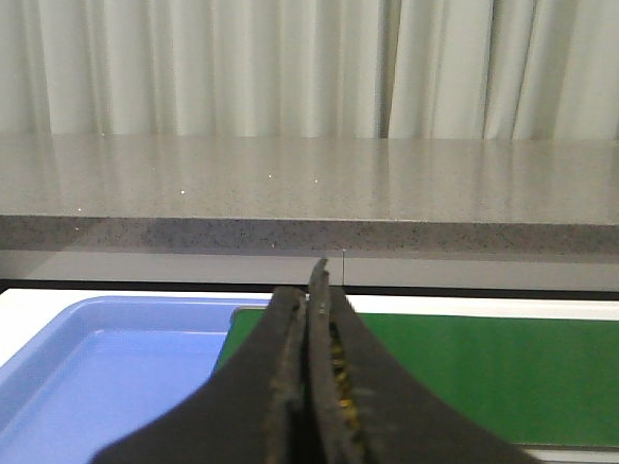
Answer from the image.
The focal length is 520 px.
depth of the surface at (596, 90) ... 958 mm.
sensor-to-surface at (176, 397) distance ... 428 mm.
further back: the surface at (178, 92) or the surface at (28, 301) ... The surface at (178, 92).
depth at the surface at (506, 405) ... 341 mm.
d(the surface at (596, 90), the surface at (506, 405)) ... 823 mm.
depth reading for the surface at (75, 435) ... 388 mm.
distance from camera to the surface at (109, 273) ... 609 mm.
